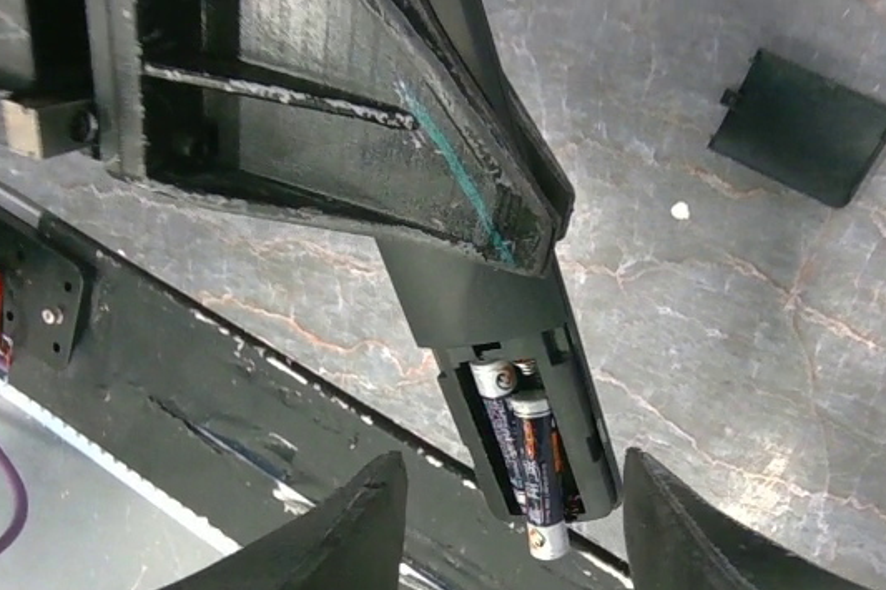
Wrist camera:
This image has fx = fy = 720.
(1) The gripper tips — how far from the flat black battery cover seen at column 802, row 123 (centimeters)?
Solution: It's 19.2cm.
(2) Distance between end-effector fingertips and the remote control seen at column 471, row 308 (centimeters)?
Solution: My estimate: 3.7cm.
